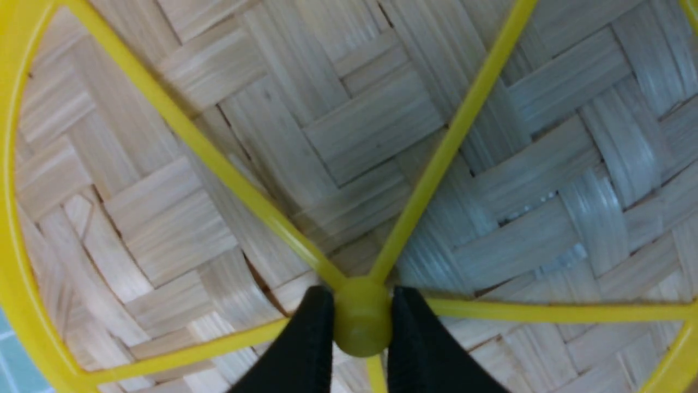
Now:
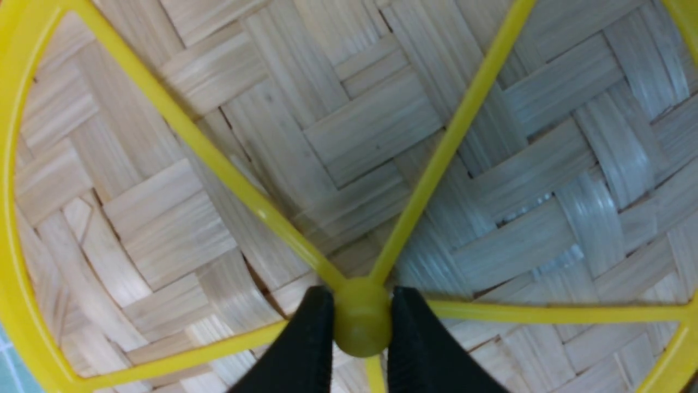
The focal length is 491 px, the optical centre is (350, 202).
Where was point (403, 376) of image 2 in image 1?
on the gripper
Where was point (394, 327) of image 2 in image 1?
on the gripper
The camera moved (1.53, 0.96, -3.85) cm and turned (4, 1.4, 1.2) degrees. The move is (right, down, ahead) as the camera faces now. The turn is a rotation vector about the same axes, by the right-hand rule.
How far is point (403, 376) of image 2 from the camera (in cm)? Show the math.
Match in image 1: it moves with the camera, so can't triangulate
Estimated depth ≈ 9.7 cm
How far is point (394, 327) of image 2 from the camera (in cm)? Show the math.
Match in image 1: it moves with the camera, so can't triangulate
Estimated depth ≈ 10.4 cm
